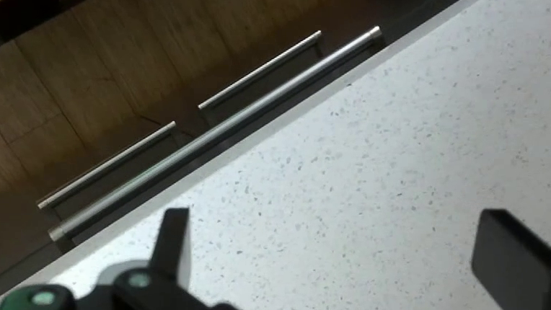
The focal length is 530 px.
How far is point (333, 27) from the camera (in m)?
0.66
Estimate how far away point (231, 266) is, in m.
0.39
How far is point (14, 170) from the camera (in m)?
1.20
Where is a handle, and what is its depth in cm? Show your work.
Position in the image: (223, 128)
Opposite edges: (50, 237), (380, 31)
Apparent span = √((380 − 50)² + (237 − 31)²) = 389 px
Real span ≈ 33.1 cm
Distance = focal length × real span ÷ apparent span = 530 × 33.1 ÷ 389 = 45.1 cm
